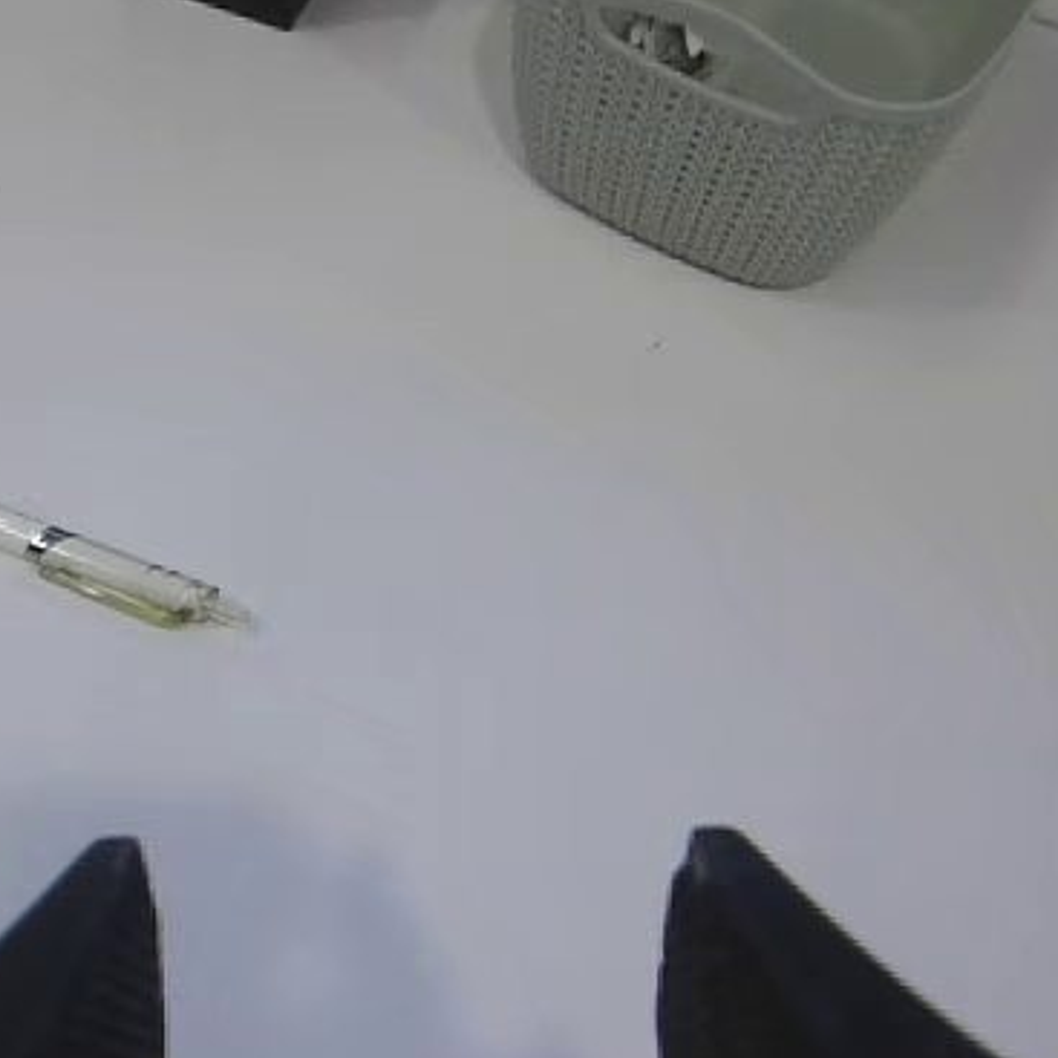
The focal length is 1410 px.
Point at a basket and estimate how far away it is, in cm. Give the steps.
Location: (739, 99)
Edge pixels: (520, 113), (967, 113)
Apparent size = 967 - 520 = 447 px
True size ≈ 14.2 cm
Depth = focal length * true size / apparent size = 1410 * 14.2 / 447 = 44.8 cm
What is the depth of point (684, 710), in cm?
40.0
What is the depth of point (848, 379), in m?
0.473
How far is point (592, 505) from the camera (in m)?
0.433
